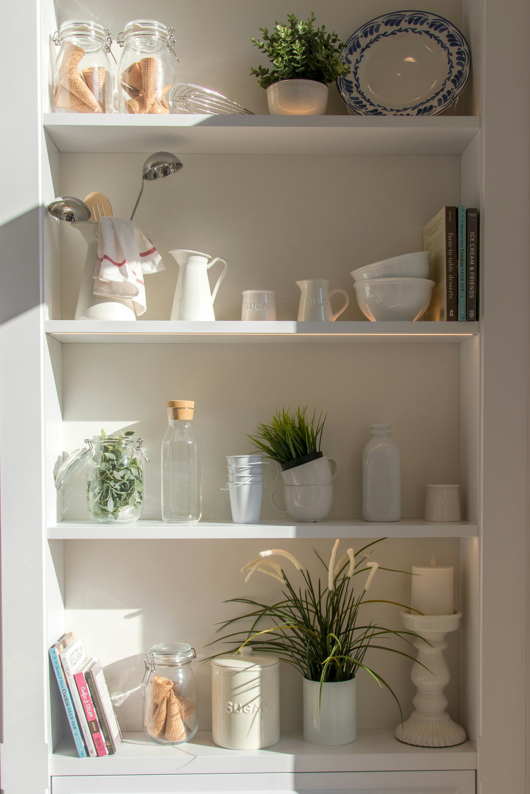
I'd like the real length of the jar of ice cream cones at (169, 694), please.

0.21m.

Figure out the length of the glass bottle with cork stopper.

0.26m.

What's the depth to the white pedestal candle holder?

1.82m.

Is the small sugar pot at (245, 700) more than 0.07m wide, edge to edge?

Yes.

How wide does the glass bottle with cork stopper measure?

0.08m.

